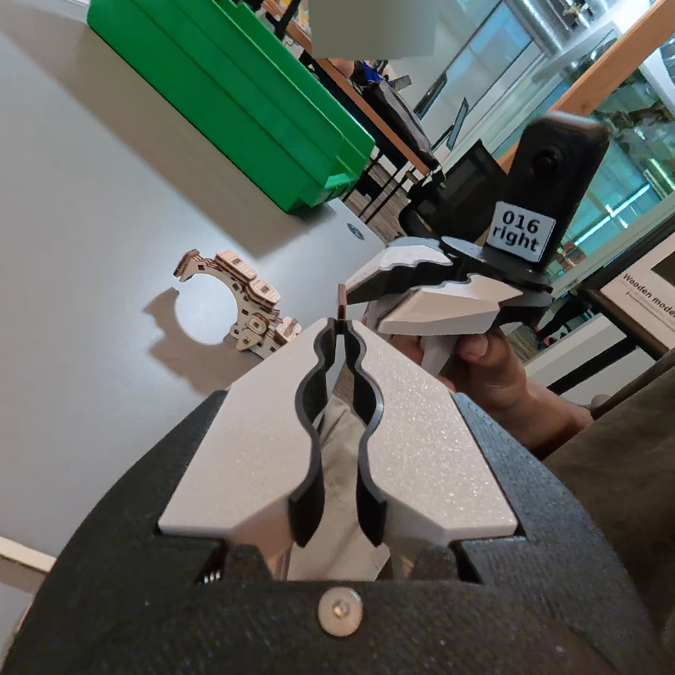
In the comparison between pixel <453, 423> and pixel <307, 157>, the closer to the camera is pixel <453, 423>.
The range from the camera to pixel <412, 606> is 5 cm.
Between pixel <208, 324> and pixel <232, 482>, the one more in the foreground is pixel <232, 482>.
